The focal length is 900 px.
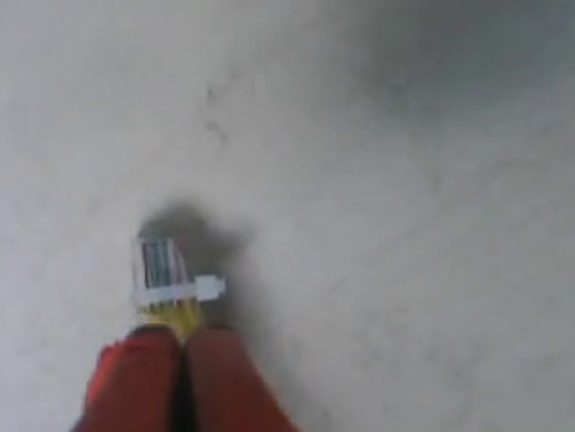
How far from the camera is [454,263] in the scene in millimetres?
173

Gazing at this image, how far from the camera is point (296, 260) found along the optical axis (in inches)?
6.76

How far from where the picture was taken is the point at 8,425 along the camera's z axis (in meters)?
0.18

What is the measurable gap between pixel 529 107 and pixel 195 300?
0.222 feet

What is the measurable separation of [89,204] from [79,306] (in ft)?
0.07

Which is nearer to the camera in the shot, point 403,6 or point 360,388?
point 403,6

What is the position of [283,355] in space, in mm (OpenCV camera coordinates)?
(-1, 27, 178)

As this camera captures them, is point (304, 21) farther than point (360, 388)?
No

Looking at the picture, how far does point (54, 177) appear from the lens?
0.17 m

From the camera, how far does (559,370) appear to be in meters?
0.18

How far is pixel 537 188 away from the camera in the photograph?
16.9 cm

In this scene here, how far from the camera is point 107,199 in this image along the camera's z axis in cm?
16.6

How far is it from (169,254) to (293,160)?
2.8cm

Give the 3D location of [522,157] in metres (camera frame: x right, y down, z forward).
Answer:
(0.041, -0.011, 0.167)

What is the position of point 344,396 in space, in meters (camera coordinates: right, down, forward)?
(0.011, 0.035, 0.181)

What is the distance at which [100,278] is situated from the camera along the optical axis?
0.562 ft

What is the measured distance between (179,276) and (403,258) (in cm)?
4.2

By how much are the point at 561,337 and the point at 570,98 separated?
45 millimetres

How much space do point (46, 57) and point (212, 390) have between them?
84mm

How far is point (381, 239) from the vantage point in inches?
6.73
